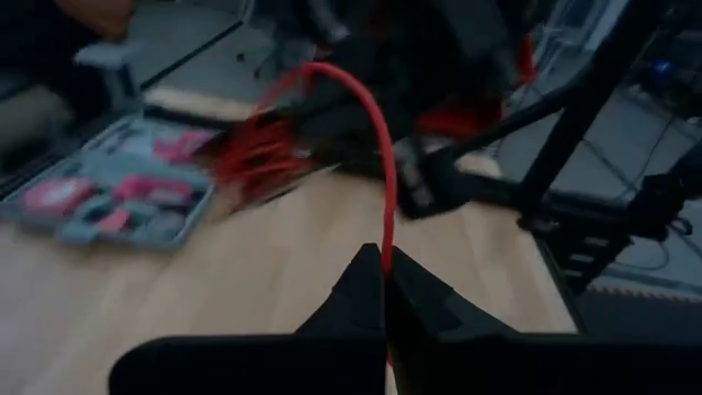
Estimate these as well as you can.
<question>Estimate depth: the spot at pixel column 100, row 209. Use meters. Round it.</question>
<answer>0.43 m</answer>
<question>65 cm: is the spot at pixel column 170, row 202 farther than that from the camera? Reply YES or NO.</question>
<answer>NO</answer>
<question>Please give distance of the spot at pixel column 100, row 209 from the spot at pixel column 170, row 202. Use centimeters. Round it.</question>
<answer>8 cm</answer>
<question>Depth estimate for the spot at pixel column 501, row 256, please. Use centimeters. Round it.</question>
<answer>54 cm</answer>
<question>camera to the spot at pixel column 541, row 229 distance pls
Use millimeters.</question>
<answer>609 mm</answer>
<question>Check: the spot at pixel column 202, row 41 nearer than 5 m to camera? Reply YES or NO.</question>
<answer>YES</answer>
